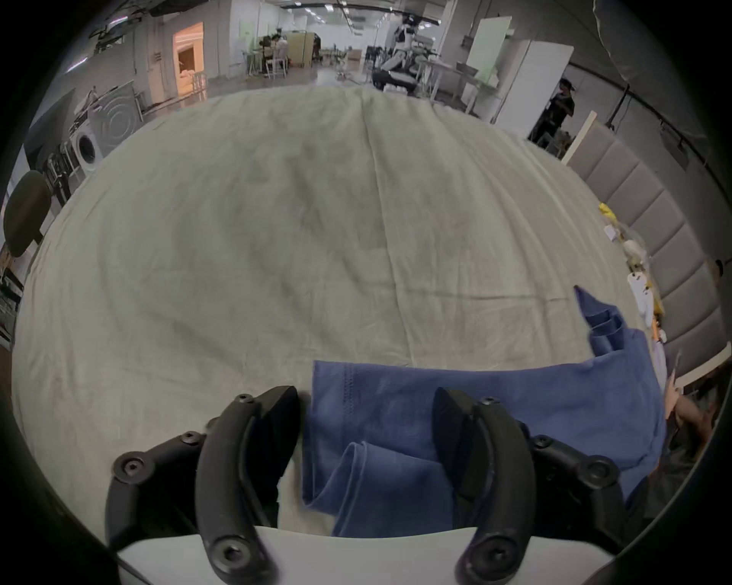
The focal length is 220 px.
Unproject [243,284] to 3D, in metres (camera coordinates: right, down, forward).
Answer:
(-0.075, -0.006, 0.118)

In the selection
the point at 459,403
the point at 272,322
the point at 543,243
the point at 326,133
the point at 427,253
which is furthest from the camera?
the point at 326,133

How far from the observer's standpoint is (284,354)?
0.105m

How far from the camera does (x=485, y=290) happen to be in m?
0.146

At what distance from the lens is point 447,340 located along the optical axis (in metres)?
0.123

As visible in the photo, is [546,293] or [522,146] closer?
[546,293]

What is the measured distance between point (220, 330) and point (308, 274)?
0.202 feet

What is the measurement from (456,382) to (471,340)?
29mm

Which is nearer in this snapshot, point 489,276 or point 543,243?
point 489,276

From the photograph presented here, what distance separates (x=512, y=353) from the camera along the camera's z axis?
4.92 inches

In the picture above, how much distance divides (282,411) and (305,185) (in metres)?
0.171

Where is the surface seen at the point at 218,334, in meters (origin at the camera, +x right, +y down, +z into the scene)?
(-0.082, 0.023, 0.102)

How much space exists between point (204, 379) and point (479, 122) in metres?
0.832

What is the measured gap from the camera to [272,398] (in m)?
0.087

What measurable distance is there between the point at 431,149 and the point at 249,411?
340mm

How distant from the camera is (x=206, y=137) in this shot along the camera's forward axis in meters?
0.211

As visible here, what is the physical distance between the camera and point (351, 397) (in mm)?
102

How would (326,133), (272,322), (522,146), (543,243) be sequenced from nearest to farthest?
(272,322), (543,243), (326,133), (522,146)

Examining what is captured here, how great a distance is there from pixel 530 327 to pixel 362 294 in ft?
0.443

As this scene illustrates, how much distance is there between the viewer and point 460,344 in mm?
122

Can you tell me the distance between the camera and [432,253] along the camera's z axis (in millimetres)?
153

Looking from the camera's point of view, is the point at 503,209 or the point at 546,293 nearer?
the point at 546,293

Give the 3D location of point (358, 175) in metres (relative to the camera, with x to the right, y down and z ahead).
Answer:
(-0.008, -0.113, 0.188)
